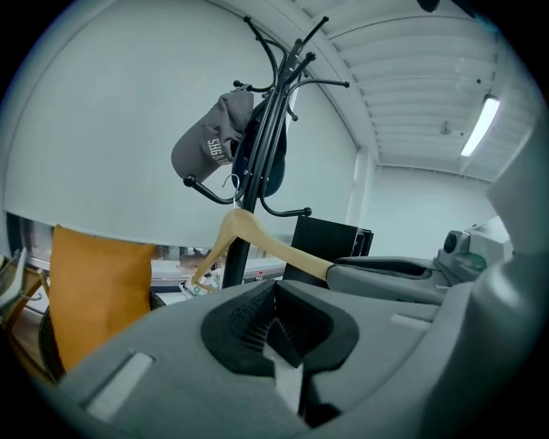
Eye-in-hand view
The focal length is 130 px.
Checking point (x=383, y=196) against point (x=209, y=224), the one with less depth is point (x=209, y=224).
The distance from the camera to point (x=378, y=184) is 2.32 m.
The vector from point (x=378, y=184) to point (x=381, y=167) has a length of 0.42 m.
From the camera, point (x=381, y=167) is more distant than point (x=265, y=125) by 2.04 m.
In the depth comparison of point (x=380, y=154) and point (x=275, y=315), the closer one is point (x=275, y=315).
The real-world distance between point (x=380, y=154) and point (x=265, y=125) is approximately 3.30 m.
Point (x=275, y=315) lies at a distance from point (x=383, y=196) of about 3.18 m.
